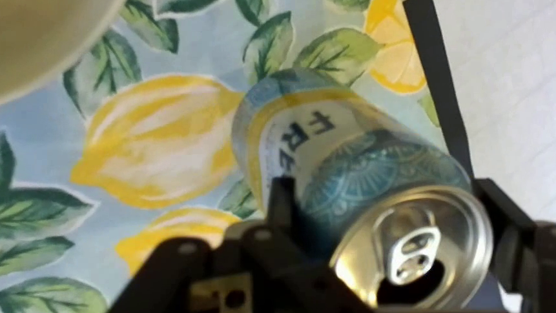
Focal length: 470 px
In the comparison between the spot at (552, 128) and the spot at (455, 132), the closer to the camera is the spot at (455, 132).
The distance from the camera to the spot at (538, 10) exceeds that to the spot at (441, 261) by 1291 mm.
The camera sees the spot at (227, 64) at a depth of 243 mm.
